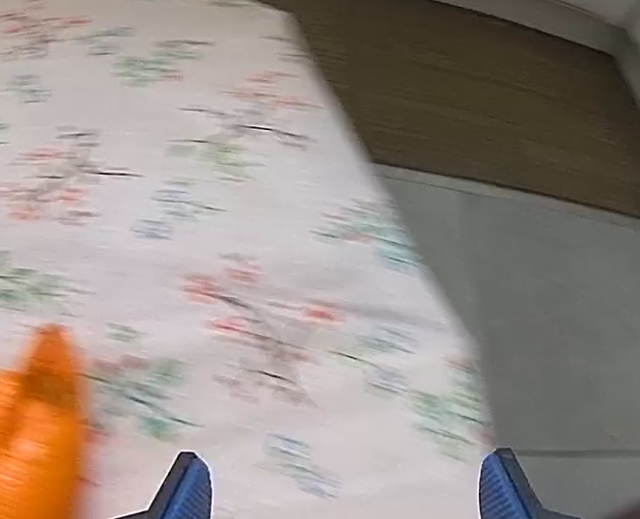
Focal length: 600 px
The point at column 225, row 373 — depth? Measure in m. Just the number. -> 0.20
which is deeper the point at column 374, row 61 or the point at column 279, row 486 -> point at column 374, row 61
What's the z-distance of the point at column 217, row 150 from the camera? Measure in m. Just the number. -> 0.26
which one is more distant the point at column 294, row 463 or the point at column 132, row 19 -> point at column 132, row 19
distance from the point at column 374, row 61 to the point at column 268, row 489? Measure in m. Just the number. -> 0.66
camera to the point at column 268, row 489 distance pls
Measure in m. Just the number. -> 0.18
